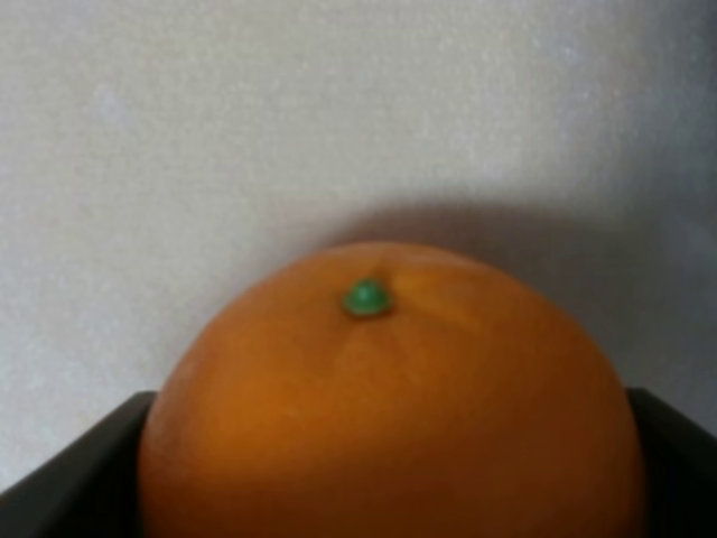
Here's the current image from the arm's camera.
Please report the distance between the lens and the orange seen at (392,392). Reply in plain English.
It's 3.2 inches away.
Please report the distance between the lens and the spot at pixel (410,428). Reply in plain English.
It's 3.1 inches away.
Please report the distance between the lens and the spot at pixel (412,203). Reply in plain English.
It's 5.1 inches away.
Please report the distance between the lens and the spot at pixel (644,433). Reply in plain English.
It's 3.7 inches away.
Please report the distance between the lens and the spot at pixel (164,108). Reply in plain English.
It's 5.0 inches away.
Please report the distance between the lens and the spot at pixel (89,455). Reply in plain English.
It's 3.4 inches away.
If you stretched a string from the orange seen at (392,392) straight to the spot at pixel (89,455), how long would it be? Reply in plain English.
1.5 inches or so.
